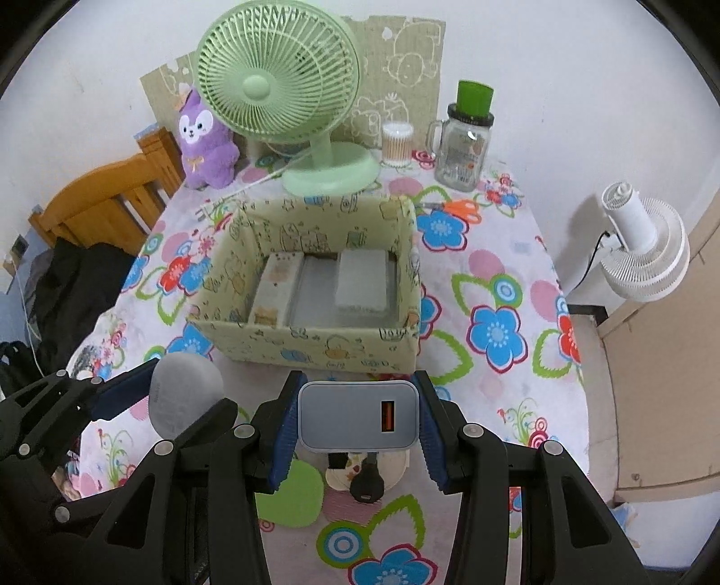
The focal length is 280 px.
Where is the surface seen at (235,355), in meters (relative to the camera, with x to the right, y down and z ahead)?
(-0.131, 0.050, 0.272)

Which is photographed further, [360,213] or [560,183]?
[560,183]

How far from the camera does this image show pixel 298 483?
227 millimetres

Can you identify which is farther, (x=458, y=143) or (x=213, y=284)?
(x=458, y=143)

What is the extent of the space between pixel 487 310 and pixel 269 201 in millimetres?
287

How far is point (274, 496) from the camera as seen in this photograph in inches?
8.65

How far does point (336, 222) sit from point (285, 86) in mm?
173

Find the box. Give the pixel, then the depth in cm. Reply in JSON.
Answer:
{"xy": [315, 349], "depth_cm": 22.2}

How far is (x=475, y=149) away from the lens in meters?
0.346

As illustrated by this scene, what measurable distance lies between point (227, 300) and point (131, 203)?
0.664 meters

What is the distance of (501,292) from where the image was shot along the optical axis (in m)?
0.325

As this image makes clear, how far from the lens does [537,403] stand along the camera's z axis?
0.833 ft

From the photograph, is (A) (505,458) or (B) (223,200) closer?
(A) (505,458)

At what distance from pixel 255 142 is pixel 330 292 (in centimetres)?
42.3

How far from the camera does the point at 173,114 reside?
39.3cm

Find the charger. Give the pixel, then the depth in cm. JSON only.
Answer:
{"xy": [358, 422], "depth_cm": 10.0}

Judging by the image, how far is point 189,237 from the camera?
409 millimetres

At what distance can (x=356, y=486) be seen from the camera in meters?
0.219

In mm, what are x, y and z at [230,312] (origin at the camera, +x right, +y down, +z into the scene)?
(-136, 4, 273)
